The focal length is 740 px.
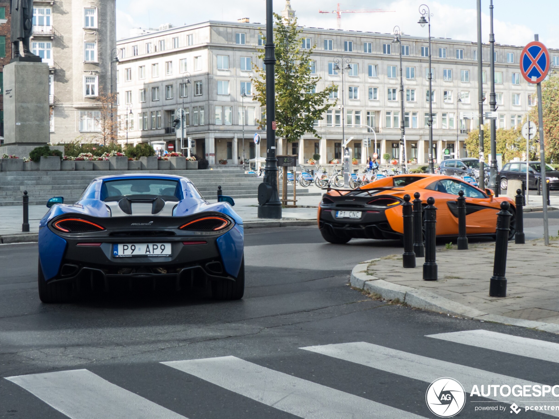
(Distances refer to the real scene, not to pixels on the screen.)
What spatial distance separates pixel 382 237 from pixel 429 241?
4.35 meters

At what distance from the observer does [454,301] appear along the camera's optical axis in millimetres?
6643

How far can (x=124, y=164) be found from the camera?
30.2 metres

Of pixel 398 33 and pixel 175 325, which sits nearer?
pixel 175 325

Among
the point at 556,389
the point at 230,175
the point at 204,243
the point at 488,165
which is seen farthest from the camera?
the point at 488,165

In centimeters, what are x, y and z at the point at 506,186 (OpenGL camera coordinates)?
(1142, 116, -3733)

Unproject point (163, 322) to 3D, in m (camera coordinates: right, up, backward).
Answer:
(-0.96, -0.93, -6.14)

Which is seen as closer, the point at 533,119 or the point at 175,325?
the point at 175,325

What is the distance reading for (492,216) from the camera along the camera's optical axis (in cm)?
1331

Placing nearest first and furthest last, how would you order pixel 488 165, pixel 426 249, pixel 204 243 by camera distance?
pixel 204 243 < pixel 426 249 < pixel 488 165

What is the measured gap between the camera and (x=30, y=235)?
47.2 ft

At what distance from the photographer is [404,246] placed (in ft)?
29.2

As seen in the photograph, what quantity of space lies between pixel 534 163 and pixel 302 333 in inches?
1361

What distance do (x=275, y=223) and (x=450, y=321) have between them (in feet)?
38.2

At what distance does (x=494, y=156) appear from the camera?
91.4ft

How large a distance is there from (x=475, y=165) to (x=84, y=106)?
37.3 m

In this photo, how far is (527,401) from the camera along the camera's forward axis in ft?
12.8

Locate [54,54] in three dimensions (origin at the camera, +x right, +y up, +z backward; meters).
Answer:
(-20.86, 14.35, -69.03)

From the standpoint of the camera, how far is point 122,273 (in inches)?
257

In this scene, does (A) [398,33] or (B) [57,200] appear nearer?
(B) [57,200]

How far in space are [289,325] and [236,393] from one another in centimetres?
196

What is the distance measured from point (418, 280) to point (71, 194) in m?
20.8

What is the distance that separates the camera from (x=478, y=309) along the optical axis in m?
6.38
